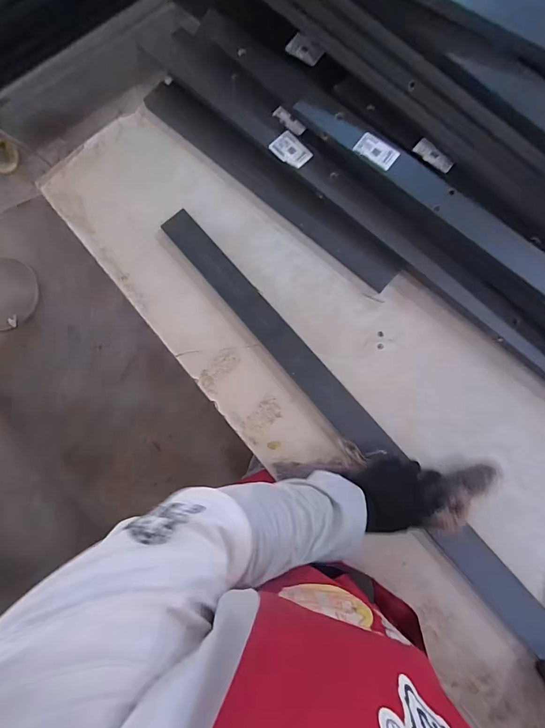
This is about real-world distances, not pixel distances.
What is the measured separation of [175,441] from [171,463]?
7.8 centimetres

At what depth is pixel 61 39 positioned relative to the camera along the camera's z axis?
3.921ft

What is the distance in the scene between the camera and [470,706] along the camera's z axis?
18.66 inches

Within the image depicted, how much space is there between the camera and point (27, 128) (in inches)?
51.63

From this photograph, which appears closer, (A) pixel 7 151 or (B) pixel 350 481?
(B) pixel 350 481

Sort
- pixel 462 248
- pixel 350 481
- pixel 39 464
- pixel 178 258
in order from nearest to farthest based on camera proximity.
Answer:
pixel 350 481
pixel 462 248
pixel 178 258
pixel 39 464

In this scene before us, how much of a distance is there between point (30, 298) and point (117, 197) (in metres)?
1.069

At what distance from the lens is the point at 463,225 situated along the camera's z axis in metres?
0.502

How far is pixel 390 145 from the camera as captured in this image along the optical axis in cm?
52.1

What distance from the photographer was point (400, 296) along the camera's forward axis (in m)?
0.558

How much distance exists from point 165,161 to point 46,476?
120.8 cm

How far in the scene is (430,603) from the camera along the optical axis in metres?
0.498

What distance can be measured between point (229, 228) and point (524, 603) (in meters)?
0.682

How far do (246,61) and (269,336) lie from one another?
447 millimetres

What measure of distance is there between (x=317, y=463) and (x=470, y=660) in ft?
1.056

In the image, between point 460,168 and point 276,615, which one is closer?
point 276,615

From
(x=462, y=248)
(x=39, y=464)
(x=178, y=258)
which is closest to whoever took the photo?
(x=462, y=248)

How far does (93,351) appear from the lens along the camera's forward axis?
4.553ft

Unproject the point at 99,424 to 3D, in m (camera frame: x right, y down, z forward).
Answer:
(-0.650, 0.228, 1.373)

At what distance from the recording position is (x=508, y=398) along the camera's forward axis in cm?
53.2

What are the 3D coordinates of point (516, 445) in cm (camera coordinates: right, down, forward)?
(35.2, 11.7, 52.6)

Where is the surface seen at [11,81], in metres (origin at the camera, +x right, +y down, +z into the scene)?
(-0.854, -0.921, 1.194)

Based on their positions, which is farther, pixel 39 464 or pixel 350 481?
pixel 39 464
